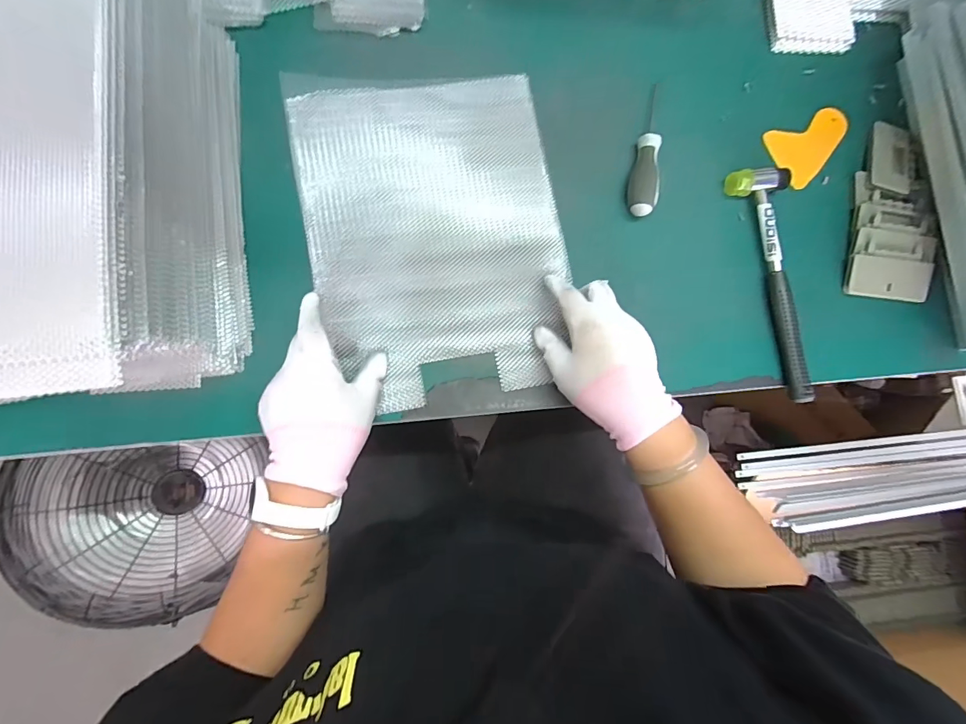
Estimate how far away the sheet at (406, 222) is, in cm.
43.7
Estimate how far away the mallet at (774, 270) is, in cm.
45.7
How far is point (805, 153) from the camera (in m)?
0.482
